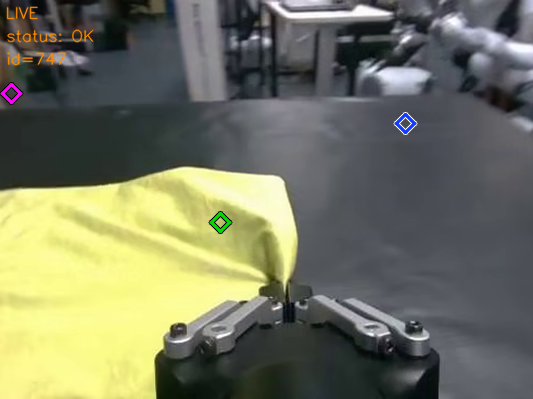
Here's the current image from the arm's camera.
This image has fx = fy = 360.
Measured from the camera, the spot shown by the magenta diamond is 317.0cm away.
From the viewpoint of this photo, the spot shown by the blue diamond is 45.0cm away.
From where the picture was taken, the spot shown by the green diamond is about 26.6cm away.
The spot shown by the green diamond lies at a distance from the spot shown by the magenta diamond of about 379.4cm.
